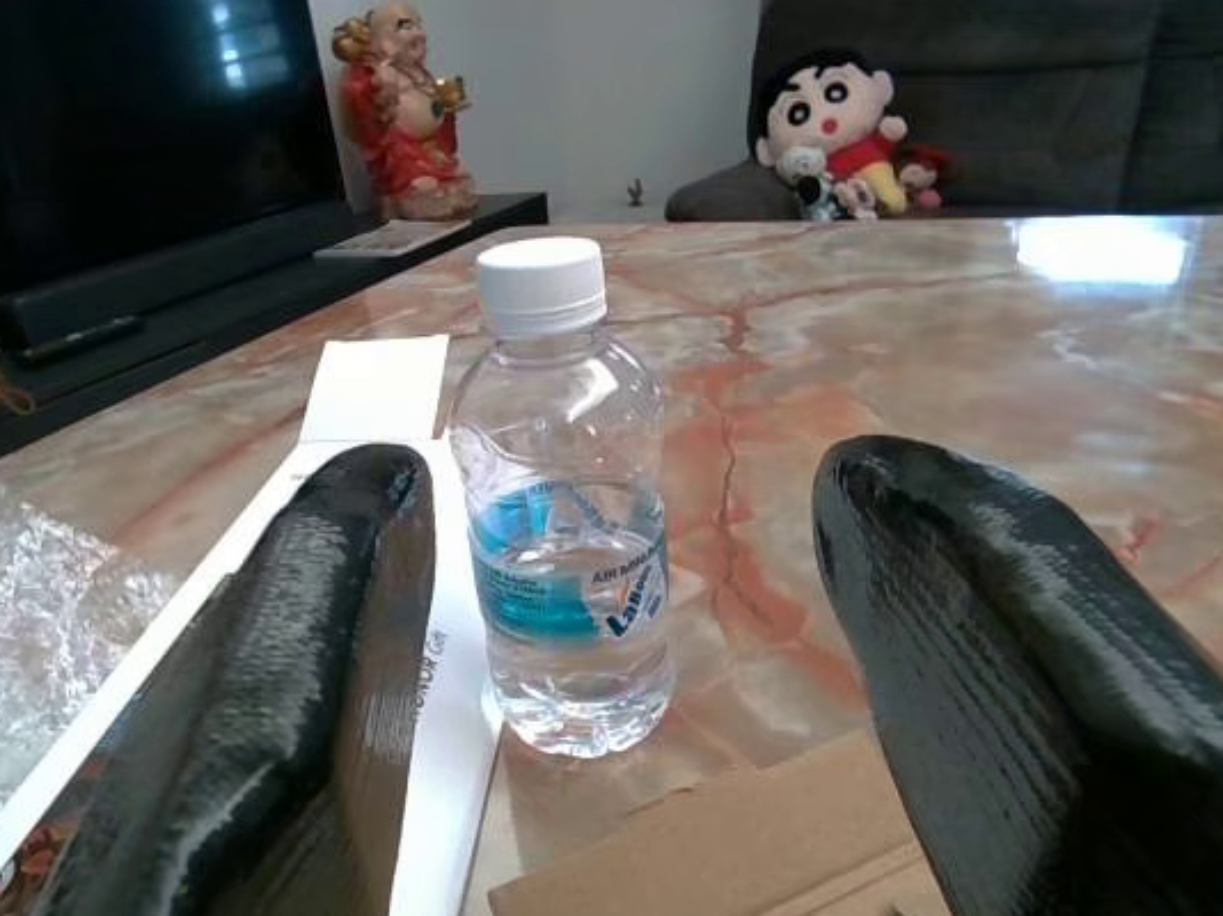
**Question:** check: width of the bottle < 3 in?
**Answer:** Yes.

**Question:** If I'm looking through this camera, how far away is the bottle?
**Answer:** 9.0 in.

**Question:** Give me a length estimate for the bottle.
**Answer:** 5.4 in.

